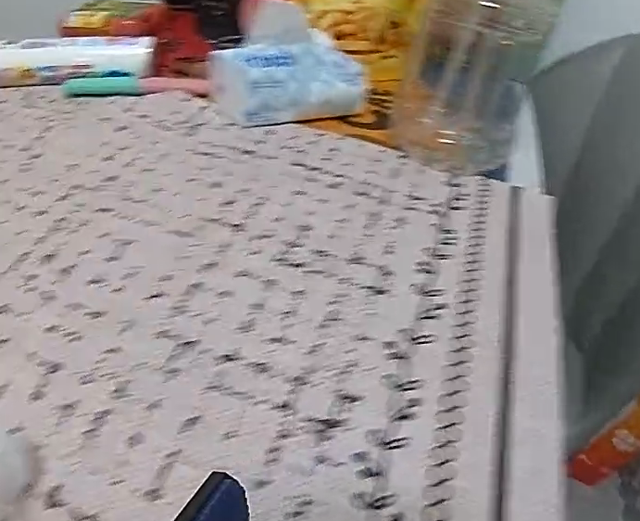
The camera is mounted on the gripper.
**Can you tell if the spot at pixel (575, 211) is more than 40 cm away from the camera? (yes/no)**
Yes

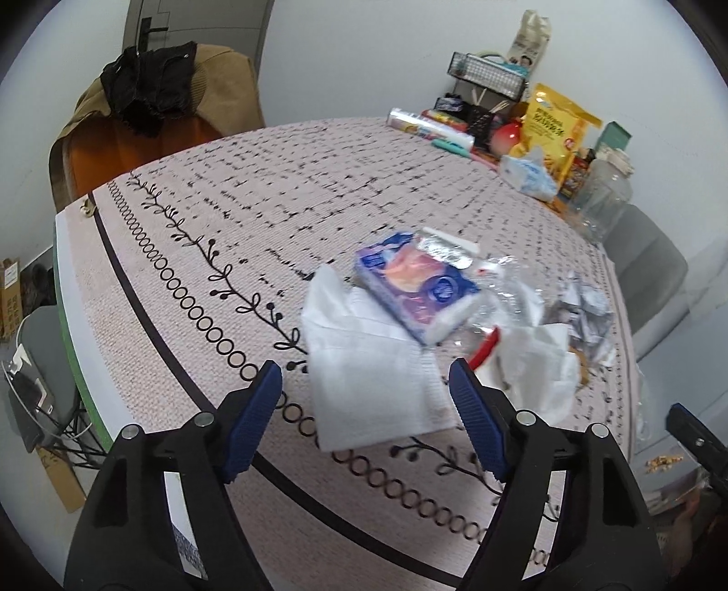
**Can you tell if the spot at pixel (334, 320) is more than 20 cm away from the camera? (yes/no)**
No

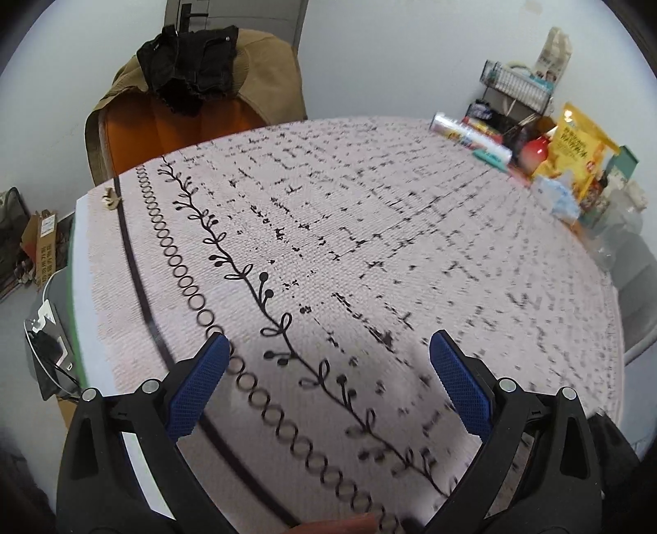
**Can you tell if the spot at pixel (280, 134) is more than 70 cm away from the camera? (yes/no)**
No

